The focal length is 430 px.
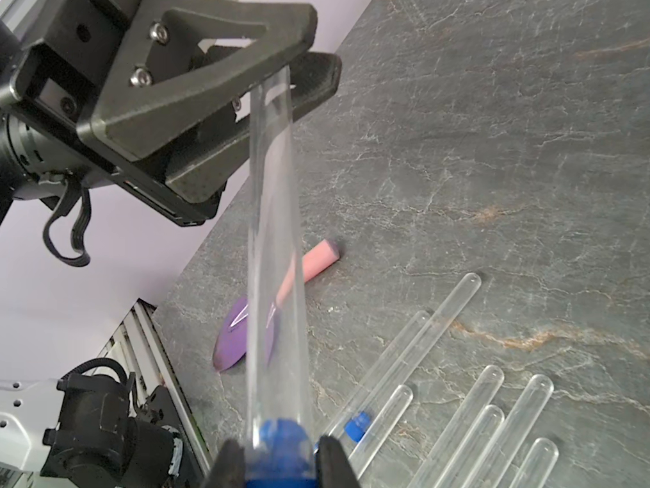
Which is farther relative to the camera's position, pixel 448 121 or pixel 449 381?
pixel 448 121

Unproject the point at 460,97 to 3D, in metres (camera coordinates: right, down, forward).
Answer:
(0.146, -0.151, 0.488)

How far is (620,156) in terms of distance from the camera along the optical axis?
1.159 ft

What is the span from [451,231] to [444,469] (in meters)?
0.185

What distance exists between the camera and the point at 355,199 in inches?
20.10

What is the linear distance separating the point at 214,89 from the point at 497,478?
0.288 m

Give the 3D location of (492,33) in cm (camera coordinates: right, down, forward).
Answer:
(18.7, -22.5, 50.6)

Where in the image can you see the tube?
(273, 248)

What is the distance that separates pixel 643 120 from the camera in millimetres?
357

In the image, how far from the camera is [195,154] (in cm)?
15.2

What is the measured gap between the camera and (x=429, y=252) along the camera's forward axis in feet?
1.360

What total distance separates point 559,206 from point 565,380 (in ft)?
0.418

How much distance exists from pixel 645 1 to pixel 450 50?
0.185m

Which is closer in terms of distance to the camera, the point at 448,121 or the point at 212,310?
the point at 448,121

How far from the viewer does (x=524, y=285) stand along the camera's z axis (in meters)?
0.349

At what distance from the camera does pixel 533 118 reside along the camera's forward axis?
0.417 metres

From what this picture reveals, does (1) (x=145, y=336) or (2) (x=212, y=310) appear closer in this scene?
(2) (x=212, y=310)

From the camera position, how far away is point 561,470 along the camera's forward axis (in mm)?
284
